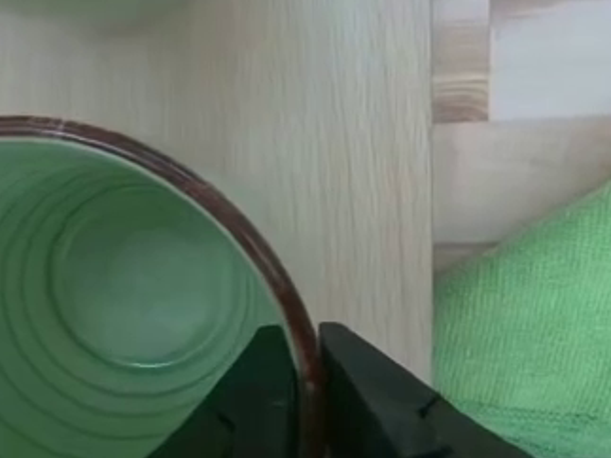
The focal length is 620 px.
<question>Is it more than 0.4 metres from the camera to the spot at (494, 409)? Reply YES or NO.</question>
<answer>NO.</answer>
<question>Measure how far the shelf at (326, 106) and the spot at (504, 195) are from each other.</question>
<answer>0.08 metres.</answer>
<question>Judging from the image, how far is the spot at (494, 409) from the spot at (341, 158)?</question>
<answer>0.11 metres.</answer>
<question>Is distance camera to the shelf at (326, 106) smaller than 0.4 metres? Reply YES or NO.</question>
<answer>YES.</answer>
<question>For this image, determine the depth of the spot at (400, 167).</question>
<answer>0.19 metres.</answer>
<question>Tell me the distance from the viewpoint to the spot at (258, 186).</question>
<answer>0.19 metres.</answer>
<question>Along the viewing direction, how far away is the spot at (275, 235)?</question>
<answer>0.20 metres.</answer>
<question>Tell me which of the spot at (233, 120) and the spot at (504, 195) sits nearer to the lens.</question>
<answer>The spot at (233, 120).</answer>
